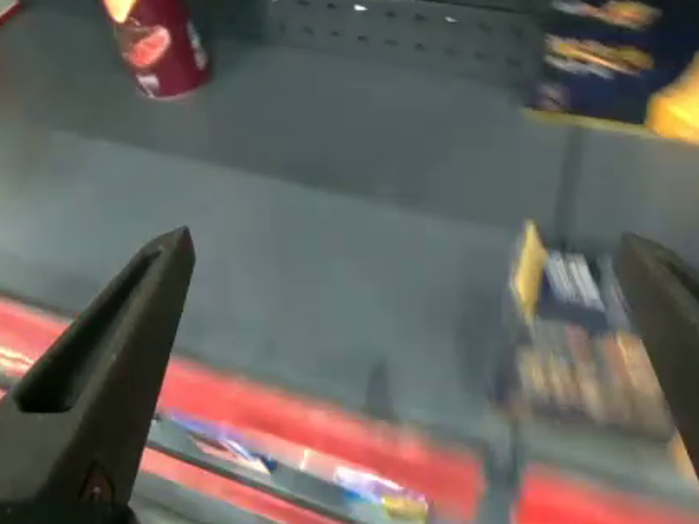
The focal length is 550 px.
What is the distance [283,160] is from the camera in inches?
15.99

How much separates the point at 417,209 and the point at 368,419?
0.149 meters

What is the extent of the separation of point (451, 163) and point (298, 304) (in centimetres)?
15.4

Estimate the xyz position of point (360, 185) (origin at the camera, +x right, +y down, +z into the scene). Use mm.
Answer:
(8, -54, 387)

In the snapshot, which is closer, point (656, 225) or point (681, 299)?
point (681, 299)

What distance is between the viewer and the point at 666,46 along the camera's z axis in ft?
1.183

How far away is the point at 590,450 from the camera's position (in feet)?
0.847

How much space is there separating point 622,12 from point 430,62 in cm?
15.4

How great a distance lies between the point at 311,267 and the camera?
13.94 inches

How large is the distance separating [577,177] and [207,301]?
0.266 m

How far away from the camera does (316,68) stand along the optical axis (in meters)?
0.462

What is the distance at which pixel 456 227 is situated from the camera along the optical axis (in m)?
0.364

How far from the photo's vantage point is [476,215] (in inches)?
14.47

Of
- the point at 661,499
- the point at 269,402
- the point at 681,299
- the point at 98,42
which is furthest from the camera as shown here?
the point at 98,42

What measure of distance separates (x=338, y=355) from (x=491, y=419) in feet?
0.308

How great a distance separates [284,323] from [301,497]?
38.1 cm

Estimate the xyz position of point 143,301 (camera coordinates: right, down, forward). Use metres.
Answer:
(-0.037, 0.007, 0.097)

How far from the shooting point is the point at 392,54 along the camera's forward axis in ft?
1.520

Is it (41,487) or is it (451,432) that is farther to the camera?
(451,432)

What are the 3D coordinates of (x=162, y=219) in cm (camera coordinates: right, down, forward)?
(-13.0, -2.9, 38.1)

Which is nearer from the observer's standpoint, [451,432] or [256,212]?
[451,432]

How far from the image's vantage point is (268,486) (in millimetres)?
644

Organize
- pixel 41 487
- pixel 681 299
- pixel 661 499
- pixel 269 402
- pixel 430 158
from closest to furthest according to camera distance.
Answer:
1. pixel 41 487
2. pixel 681 299
3. pixel 661 499
4. pixel 269 402
5. pixel 430 158
